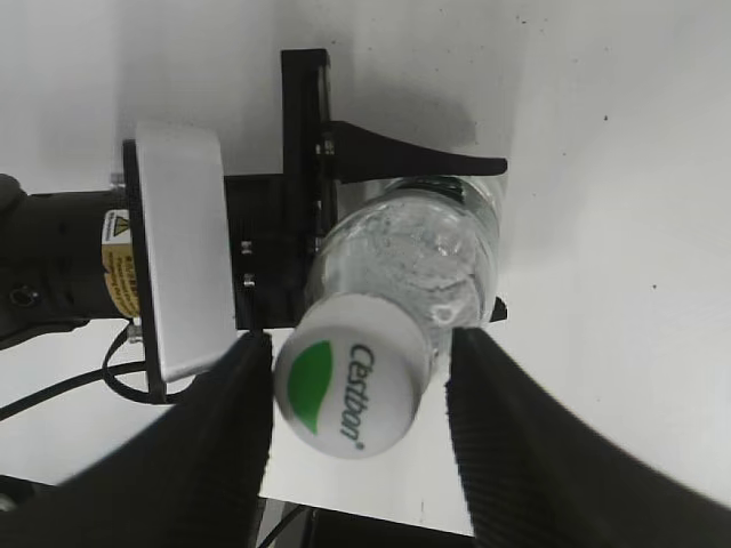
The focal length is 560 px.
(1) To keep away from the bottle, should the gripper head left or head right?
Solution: Left
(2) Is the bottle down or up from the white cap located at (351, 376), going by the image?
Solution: Up
